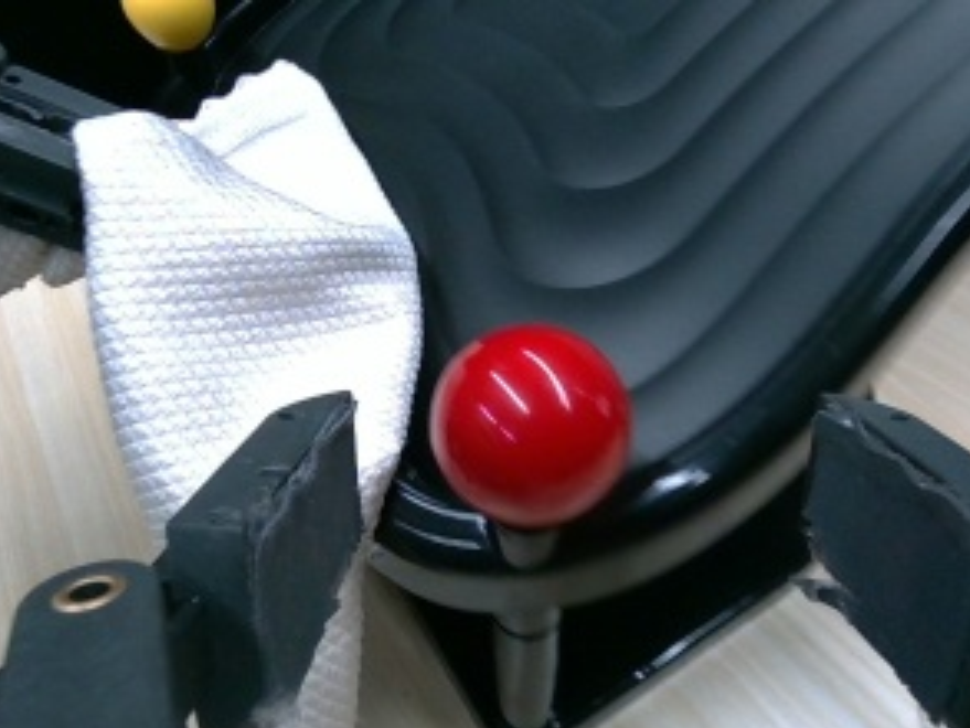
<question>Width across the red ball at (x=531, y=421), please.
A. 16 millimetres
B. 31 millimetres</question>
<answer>B. 31 millimetres</answer>
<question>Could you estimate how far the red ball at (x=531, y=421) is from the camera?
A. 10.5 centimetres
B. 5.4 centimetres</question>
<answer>A. 10.5 centimetres</answer>
